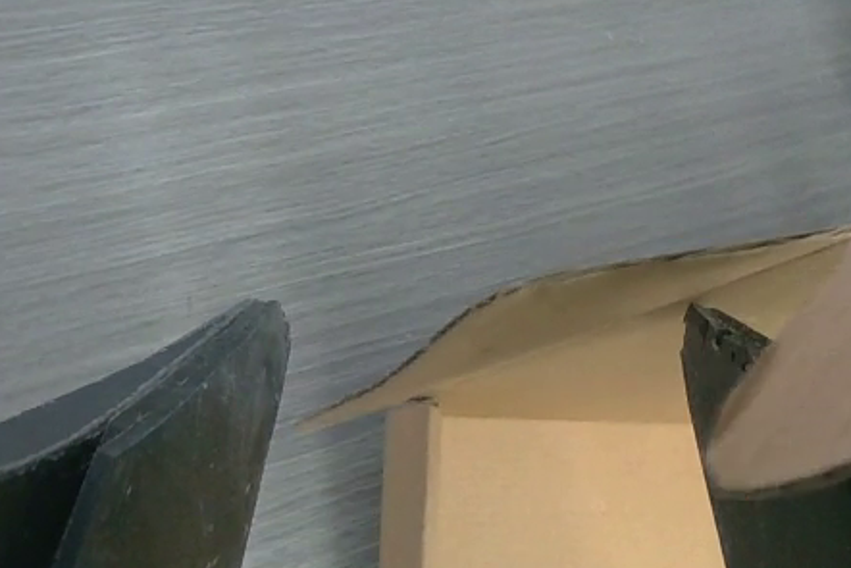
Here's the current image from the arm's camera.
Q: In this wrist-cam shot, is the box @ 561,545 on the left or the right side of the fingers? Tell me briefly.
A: Right, as far as I can tell.
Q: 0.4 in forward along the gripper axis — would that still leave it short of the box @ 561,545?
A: Yes.
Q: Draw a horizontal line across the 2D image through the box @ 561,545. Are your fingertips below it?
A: No.
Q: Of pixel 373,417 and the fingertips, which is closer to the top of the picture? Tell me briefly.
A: The fingertips are closer to the top edge than pixel 373,417.
